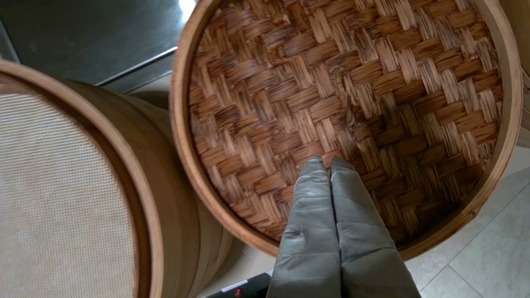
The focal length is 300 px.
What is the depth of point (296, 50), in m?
0.23
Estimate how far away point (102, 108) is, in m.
0.22
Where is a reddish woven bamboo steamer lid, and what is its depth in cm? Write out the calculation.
Location: (376, 82)
Endpoints: (173, 129), (518, 129)
Size in the image = 518 - 173 = 345 px
Physical size ≈ 25.8 cm
Depth = focal length × physical size / size in the image = 300 × 25.8 / 345 = 22.4 cm
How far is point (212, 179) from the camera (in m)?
0.24
